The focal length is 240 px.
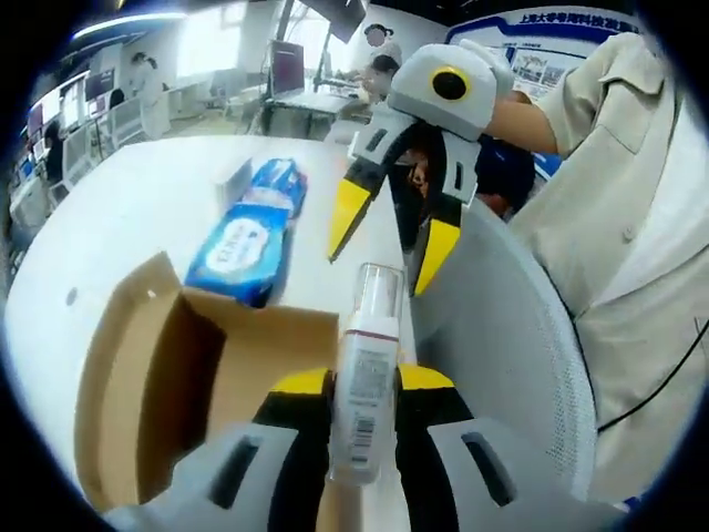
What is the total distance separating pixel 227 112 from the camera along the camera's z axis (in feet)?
5.985

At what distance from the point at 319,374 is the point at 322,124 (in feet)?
7.196

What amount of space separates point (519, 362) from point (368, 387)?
203 millimetres

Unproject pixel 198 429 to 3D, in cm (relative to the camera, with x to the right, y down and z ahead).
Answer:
(-16.9, 17.0, 14.8)

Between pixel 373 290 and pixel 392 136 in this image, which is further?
pixel 392 136

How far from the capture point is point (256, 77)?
2.865 metres

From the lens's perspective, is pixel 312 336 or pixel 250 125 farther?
pixel 250 125

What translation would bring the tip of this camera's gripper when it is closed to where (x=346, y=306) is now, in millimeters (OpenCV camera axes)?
(-19, 6, 179)

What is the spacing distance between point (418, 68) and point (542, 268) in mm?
241

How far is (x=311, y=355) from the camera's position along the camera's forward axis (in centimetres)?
24.6

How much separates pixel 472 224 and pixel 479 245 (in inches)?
1.31

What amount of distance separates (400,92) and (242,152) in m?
0.588

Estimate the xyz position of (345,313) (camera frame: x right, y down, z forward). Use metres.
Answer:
(-0.023, 0.064, 0.296)

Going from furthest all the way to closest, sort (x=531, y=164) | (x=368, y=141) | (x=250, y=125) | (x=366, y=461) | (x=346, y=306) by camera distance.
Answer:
(x=250, y=125)
(x=531, y=164)
(x=346, y=306)
(x=368, y=141)
(x=366, y=461)

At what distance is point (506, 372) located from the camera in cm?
20.3

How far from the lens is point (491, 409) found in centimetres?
19.6

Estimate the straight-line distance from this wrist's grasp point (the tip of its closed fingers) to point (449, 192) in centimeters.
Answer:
11.5

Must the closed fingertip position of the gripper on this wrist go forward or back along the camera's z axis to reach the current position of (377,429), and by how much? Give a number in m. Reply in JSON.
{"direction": "back", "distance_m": 0.041}

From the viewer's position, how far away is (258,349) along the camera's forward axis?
0.763ft

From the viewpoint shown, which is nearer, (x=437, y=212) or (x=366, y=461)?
(x=366, y=461)

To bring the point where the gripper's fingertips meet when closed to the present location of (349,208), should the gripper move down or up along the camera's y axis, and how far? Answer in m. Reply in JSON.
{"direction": "up", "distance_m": 0.082}

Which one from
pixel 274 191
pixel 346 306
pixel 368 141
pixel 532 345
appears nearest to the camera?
pixel 368 141

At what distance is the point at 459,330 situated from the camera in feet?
0.932

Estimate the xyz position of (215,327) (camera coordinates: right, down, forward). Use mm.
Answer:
(-162, 70, 213)

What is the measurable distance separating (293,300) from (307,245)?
104 mm

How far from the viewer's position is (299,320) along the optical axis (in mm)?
195

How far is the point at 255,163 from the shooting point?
509mm
